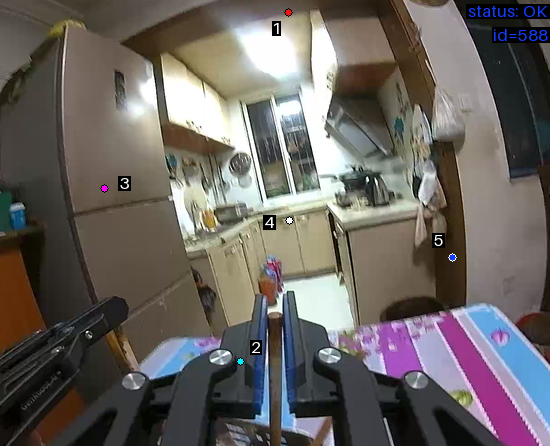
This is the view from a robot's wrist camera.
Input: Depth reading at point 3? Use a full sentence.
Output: In camera coordinates, point 3 has a depth of 31.0 inches.
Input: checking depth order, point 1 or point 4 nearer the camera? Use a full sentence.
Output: The nearer to the camera, of point 1 and point 4, is point 1.
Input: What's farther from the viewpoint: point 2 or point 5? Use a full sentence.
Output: Looking at point 2 and point 5, the one further back is point 5.
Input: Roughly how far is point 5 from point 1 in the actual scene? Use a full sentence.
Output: Measured point to point, point 5 and point 1 are 65.6 inches apart.
